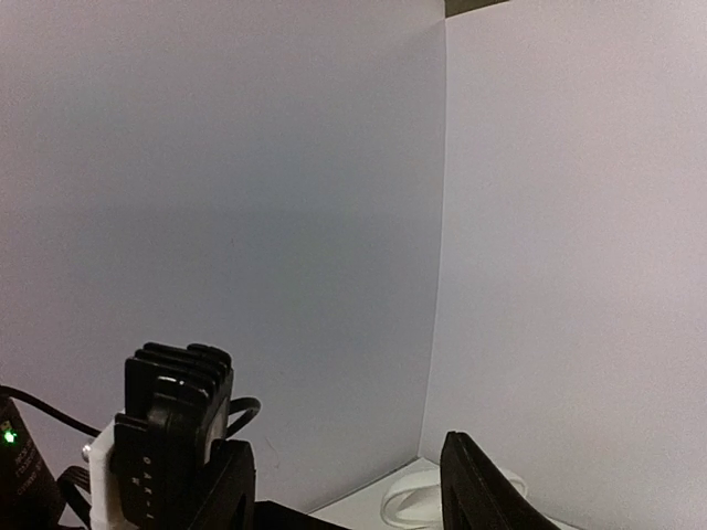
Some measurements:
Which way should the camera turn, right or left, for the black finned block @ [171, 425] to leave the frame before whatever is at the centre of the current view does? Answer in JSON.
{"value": "right"}

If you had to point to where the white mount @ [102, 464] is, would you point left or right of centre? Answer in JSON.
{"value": "left"}

